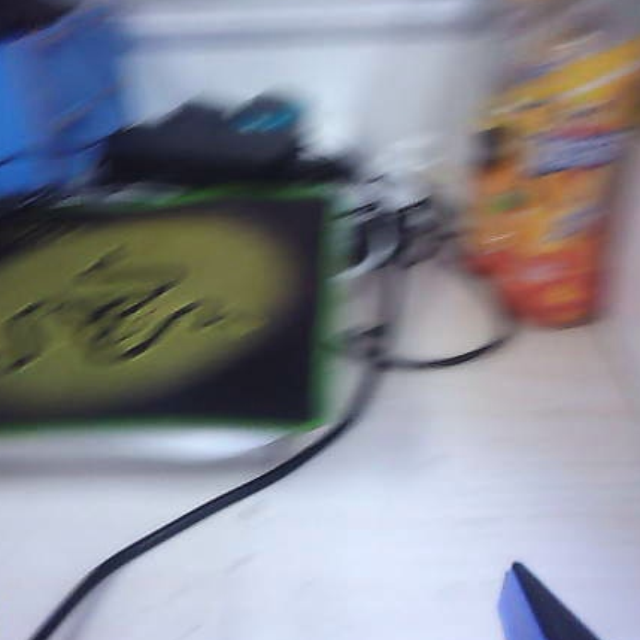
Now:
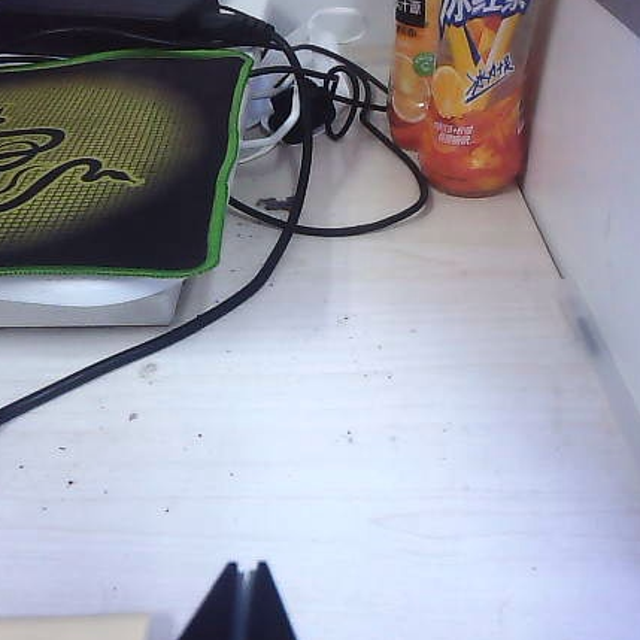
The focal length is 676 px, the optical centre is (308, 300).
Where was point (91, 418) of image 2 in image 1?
[200, 562]
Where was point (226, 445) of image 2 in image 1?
[331, 596]
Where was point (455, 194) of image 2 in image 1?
[536, 326]
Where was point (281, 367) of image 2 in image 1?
[379, 512]
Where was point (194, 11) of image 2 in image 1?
[284, 156]
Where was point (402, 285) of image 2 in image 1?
[491, 424]
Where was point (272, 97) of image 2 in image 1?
[353, 230]
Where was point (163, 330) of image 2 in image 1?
[263, 470]
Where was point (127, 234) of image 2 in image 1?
[239, 386]
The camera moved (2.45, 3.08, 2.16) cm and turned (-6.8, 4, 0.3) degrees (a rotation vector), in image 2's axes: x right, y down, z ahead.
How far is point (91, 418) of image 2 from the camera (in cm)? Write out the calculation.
Same point in image 1: (200, 562)
Lens distortion: small
Corrected for the turn = (200, 562) rotated by (6.8, -4, -0.3) degrees = (157, 477)
Parallax in x = 157 - 91 = 66 px
Pixels from centre = 157 - 308 = -151 px
Depth = (focal length * move right - pixels from centre * move ahead) / parallax = (676 * 2.45 - (-151) * 2.16) / 66 = (1656.2 - (-326.16)) / 66 = 1982.36 / 66 = 30.0 cm
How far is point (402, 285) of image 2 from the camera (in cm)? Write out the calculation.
Same point in image 1: (491, 424)
Lens distortion: small
Corrected for the turn = (491, 424) rotated by (6.8, -4, -0.3) degrees = (439, 340)
Parallax in y = 340 - 285 = 55 px
Pixels from centre = 340 - 300 = 40 px
Depth = (focal length * move down - pixels from centre * move ahead) / parallax = (676 * 3.08 - 40 * 2.16) / 55 = (2082.08 - 86.4) / 55 = 1995.68 / 55 = 36.3 cm
